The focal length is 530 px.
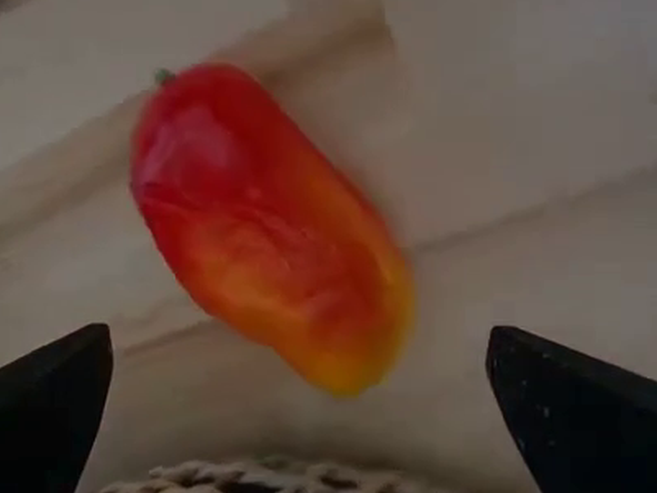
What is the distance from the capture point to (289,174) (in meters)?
0.149

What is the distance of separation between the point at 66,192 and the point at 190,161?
0.086m

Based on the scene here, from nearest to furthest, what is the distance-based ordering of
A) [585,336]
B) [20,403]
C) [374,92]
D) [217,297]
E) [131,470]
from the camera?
[20,403] → [217,297] → [374,92] → [585,336] → [131,470]

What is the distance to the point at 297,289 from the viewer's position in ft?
0.509

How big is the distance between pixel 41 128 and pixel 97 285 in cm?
6.9

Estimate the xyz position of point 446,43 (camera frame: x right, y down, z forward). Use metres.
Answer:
(0.037, -0.065, 0.177)

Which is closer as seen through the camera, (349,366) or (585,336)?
(349,366)

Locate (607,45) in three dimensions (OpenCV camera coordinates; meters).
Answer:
(0.085, -0.062, 0.176)

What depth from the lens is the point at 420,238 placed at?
206 millimetres

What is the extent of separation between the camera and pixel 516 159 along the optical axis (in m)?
0.192

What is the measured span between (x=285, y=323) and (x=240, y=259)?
0.080ft

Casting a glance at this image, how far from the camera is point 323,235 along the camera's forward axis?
0.501ft

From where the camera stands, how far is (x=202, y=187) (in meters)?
0.147

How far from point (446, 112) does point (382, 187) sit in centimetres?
3.3

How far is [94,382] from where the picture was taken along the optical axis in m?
0.091

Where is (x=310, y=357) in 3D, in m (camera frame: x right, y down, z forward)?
(-0.006, 0.035, 0.166)

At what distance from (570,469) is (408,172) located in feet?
0.406

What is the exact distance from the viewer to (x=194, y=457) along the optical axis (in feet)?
0.857

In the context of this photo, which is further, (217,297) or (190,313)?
(190,313)

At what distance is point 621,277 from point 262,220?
5.59 inches

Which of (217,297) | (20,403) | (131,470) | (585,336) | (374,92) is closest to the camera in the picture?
(20,403)

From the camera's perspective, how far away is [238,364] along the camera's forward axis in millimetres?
235
